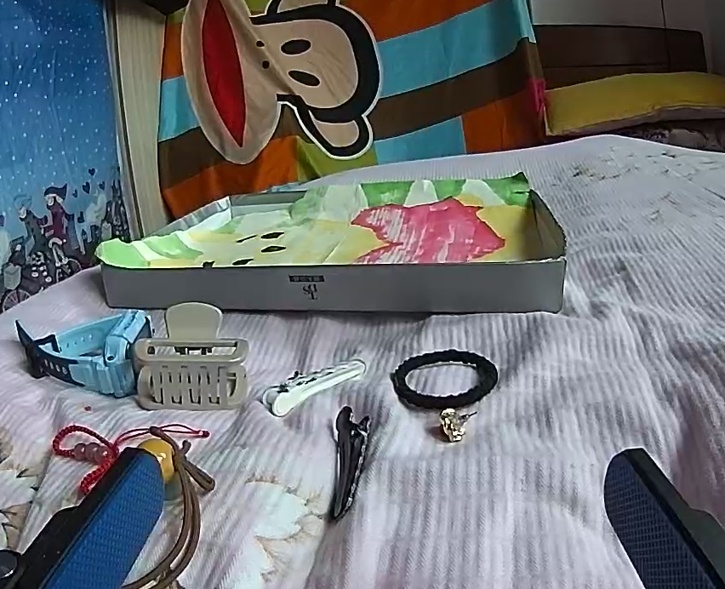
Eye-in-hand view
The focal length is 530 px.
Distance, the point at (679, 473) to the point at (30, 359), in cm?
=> around 35 cm
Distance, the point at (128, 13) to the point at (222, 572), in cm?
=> around 169 cm
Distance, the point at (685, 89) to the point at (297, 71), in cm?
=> around 120 cm
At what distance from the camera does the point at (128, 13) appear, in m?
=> around 1.34 m
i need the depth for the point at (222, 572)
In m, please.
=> around 0.15 m
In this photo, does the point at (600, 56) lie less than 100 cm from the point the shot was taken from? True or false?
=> false
